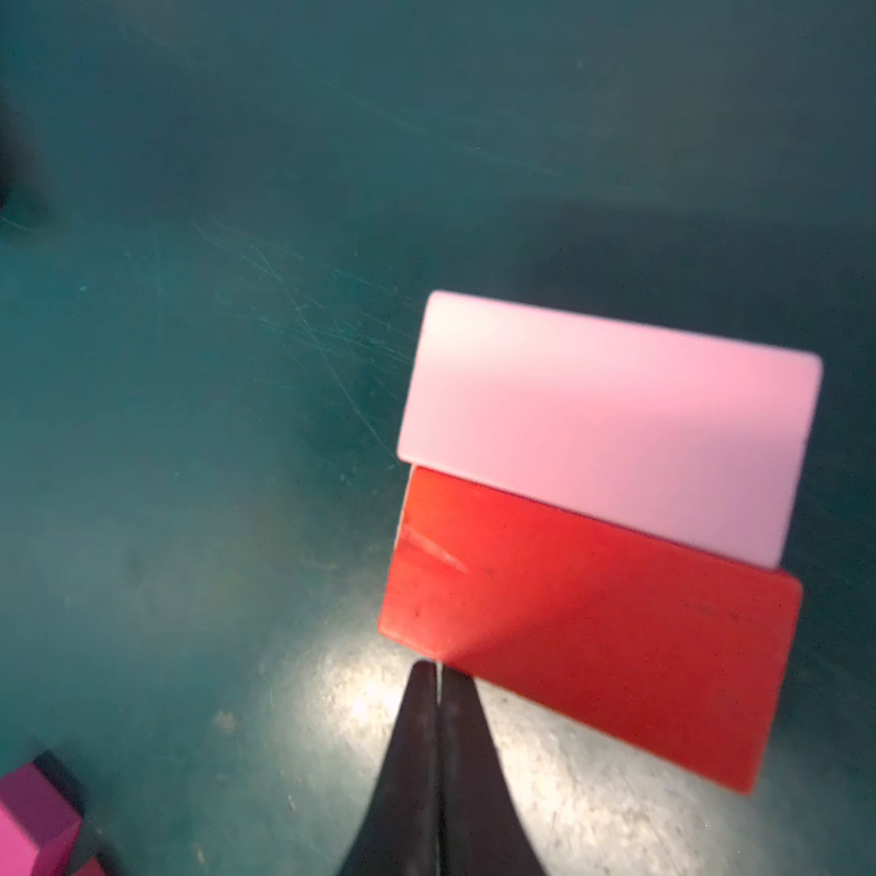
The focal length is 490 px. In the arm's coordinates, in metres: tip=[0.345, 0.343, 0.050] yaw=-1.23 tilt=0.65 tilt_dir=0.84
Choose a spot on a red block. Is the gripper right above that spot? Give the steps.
Red block: pixel (619, 625)
Going straight down, the gripper lands at: (468, 622)
Gap right in the image ≈ 0.035 m
Gap up in the image ≈ 0.016 m
Image right, in the arm's axes = (cos(yaw), sin(yaw)) = (cos(-1.23), sin(-1.23)) = (0.334, -0.942)
Image up, in the arm's axes = (-sin(yaw), cos(yaw)) = (0.942, 0.334)
Move = gap right · image right + gap up · image up = 0.035 · (0.334, -0.942) + 0.016 · (0.942, 0.334) = (0.027, -0.028) m
Target = tip + move = (0.345, 0.343) + (0.027, -0.028) = (0.372, 0.315) m
Distance to move = √(0.027² + (-0.028)²) = 0.039 m
Lined up (within 0.02 m)? 0.039 ≥ 0.02, so no
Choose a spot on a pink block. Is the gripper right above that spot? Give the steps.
Pink block: pixel (25, 828)
Going straight down, the gripper lands at: (468, 622)
Gap right in the image ≈ -0.147 m
Gap up in the image ≈ -0.072 m
Image right, in the arm's axes = (cos(yaw), sin(yaw)) = (cos(-1.23), sin(-1.23)) = (0.334, -0.942)
Image up, in the arm's axes = (-sin(yaw), cos(yaw)) = (0.942, 0.334)
Move = gap right · image right + gap up · image up = -0.147 · (0.334, -0.942) + (-0.072) · (0.942, 0.334) = (-0.117, 0.114) m
Target = tip + move = (0.345, 0.343) + (-0.117, 0.114) = (0.228, 0.457) m
Distance to move = √((-0.117)² + 0.114²) = 0.163 m
Lined up (within 0.02 m)? 0.163 ≥ 0.02, so no
